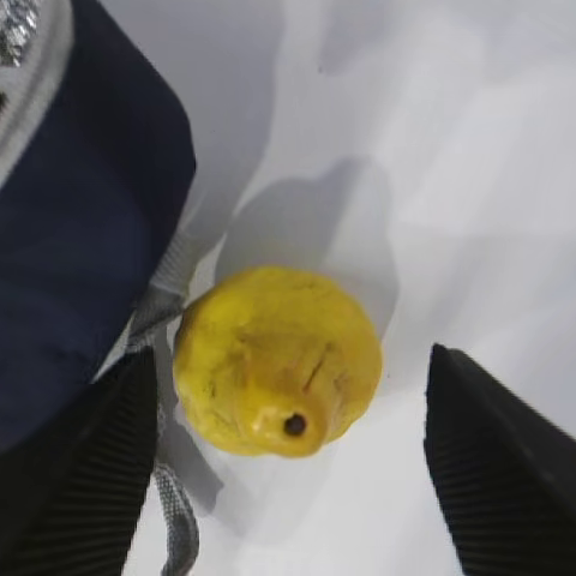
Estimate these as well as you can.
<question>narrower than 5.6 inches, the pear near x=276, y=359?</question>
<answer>Yes.</answer>
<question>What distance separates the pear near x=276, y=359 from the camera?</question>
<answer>19.5 centimetres.</answer>
